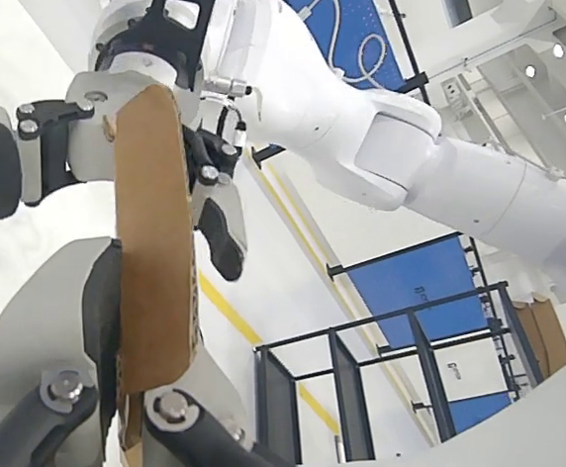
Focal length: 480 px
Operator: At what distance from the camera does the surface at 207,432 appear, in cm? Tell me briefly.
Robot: Somewhere near 8.2 cm.
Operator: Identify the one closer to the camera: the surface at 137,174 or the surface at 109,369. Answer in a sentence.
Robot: Pretty sure it's the surface at 109,369.
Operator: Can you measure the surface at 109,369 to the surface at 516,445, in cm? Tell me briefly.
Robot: Straight line: 46.7 cm.
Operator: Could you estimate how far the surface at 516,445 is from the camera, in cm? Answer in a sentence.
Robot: The depth is 47.1 cm.
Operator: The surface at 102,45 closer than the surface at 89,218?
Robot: yes
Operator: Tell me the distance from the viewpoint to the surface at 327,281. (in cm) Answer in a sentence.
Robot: I'd estimate 409.7 cm.
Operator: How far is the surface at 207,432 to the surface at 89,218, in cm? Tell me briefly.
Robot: approx 50.6 cm
